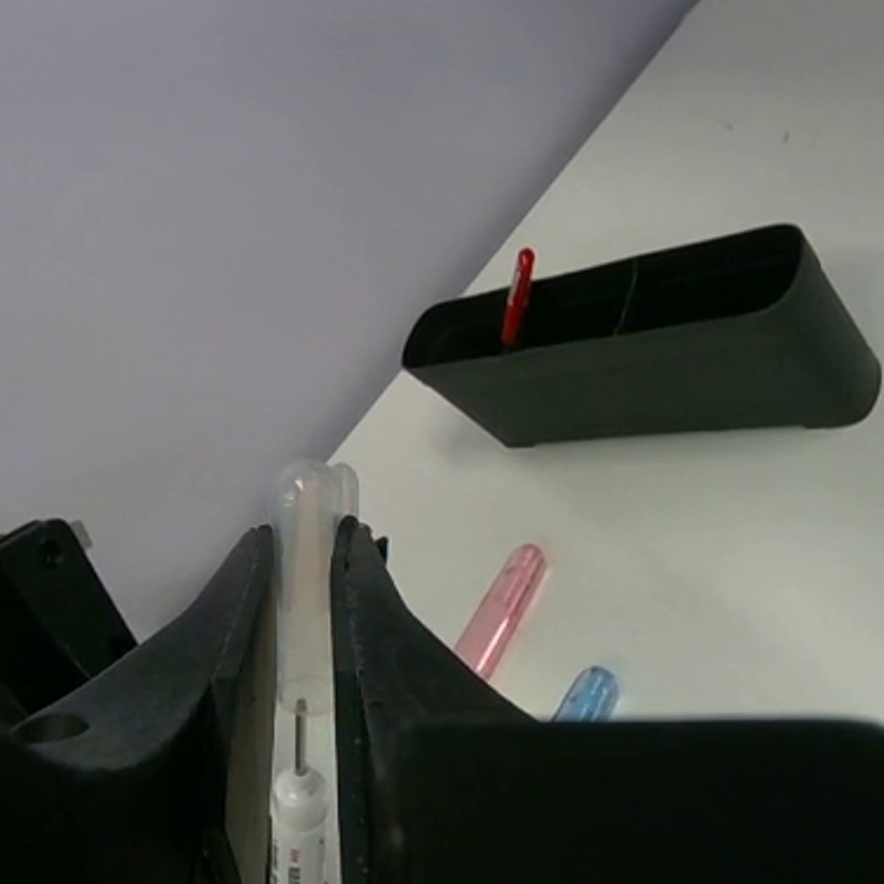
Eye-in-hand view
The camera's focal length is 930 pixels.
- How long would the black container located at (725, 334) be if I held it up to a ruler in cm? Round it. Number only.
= 24
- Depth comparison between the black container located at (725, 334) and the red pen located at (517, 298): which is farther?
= red pen
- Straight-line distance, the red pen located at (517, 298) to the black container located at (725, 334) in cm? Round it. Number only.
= 12
